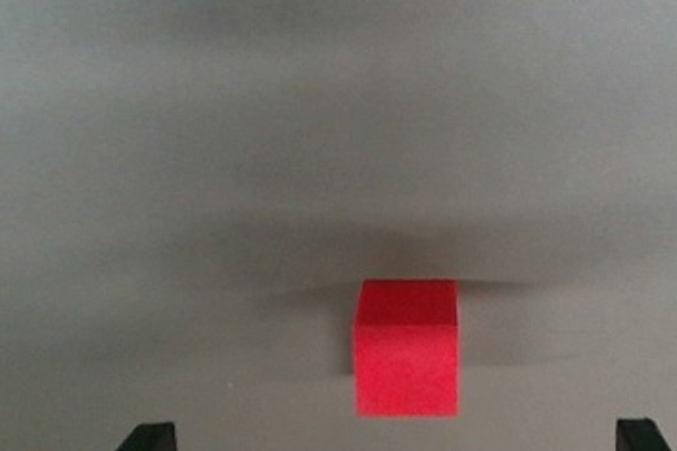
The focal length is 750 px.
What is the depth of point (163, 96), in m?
0.254
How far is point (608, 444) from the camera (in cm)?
29.7
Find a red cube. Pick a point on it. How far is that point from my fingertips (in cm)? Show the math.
Where the fingertips would meet: at (398, 432), depth ≈ 16.4 cm
Red cube: at (407, 327), depth ≈ 24.5 cm
Ahead = object depth - fingertip depth = 24.5 - 16.4 = 8.1 cm
Right of the fingertips ≈ -0.2 cm
Down from the fingertips ≈ -0.5 cm
Distance = √(ahead² + right² + down²) = √(8.1² + (-0.2)² + (-0.5)²) = 8.1 cm
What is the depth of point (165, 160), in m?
0.261
